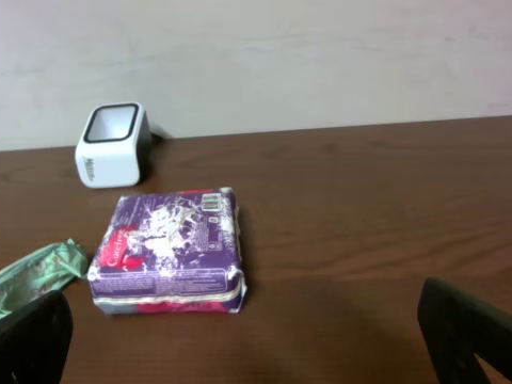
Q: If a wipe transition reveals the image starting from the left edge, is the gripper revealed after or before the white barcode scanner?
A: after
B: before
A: A
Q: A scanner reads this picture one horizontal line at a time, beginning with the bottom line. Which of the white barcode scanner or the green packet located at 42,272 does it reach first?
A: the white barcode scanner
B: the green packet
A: B
